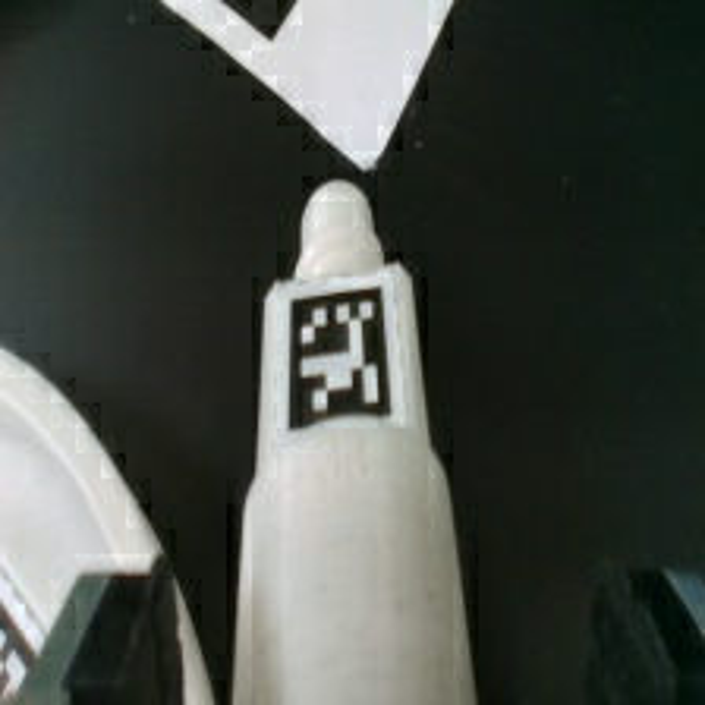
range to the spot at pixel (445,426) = 130 millimetres
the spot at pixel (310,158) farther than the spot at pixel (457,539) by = 39 millimetres
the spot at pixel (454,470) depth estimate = 127 millimetres
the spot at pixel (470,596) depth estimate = 117 millimetres
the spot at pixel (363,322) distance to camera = 101 millimetres
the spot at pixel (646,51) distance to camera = 170 millimetres
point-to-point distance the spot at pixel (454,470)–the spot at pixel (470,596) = 18 millimetres
